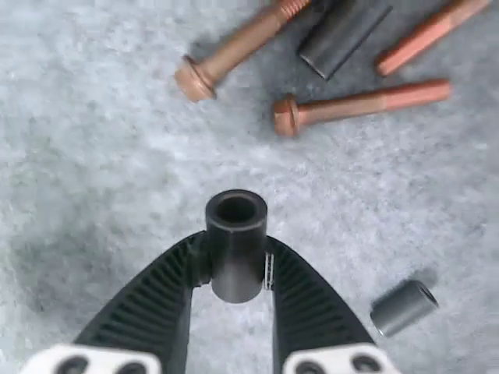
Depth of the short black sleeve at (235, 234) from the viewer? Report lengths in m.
0.105
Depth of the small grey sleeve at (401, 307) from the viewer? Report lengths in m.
0.194
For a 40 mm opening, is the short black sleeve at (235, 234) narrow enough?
Yes
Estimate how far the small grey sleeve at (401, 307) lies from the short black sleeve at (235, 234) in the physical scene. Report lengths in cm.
13.4
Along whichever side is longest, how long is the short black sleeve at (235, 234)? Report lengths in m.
0.041
